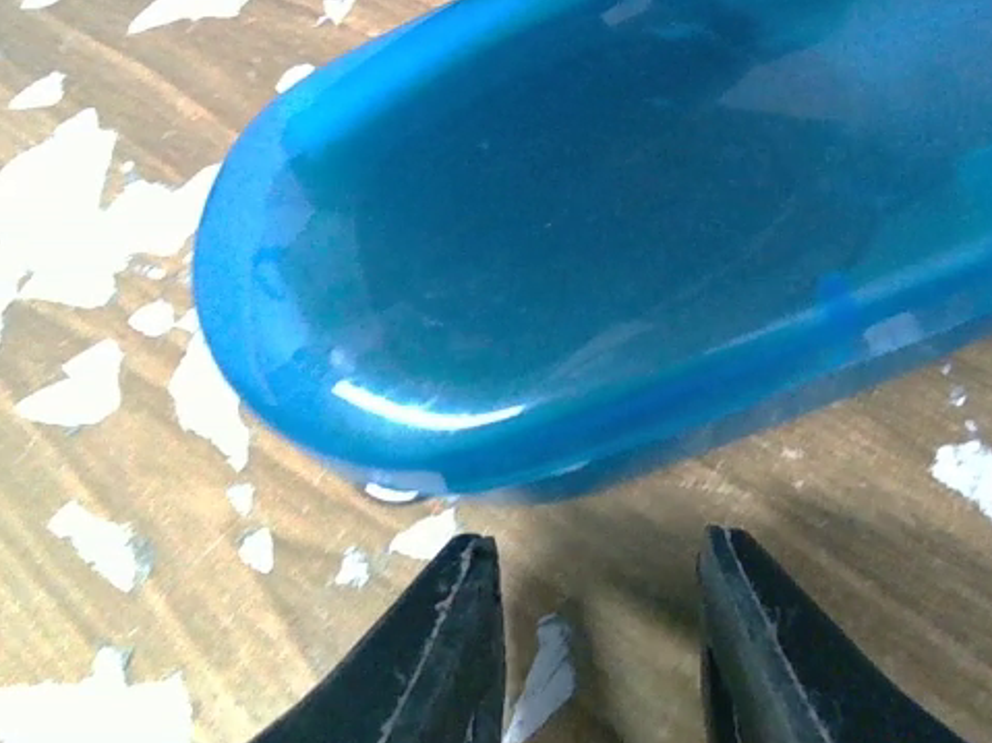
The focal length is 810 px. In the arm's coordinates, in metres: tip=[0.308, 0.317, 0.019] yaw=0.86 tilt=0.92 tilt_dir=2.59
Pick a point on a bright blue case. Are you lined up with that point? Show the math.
Bright blue case: pixel (649, 199)
Spot straight below the gripper: (609, 585)
Error right in the picture: about 0.012 m
Error up in the picture: about 0.032 m
Picture right, in the arm's axes = (cos(yaw), sin(yaw)) = (cos(0.86), sin(0.86)) = (0.652, 0.758)
Picture up, in the arm's axes = (-sin(yaw), cos(yaw)) = (-0.758, 0.652)
Move = error right * picture right + error up * picture up = 0.012 * (0.652, 0.758) + 0.032 * (-0.758, 0.652) = (-0.016, 0.030) m
Goal = tip + move = (0.308, 0.317) + (-0.016, 0.030) = (0.292, 0.347) m
Distance to move = sqrt((-0.016)^2 + 0.030^2) = 0.034 m
Lined up (within 0.02 m)? 0.034 >= 0.02, so no
